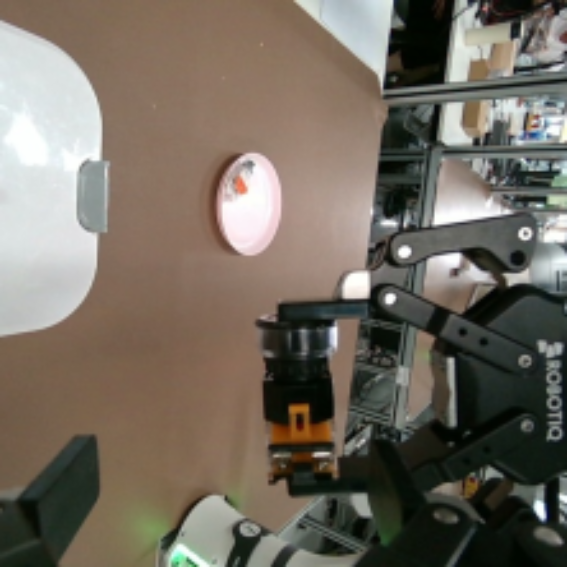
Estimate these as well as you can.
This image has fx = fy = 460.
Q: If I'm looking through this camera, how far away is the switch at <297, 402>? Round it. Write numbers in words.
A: seven inches
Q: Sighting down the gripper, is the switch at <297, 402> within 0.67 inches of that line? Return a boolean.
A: false
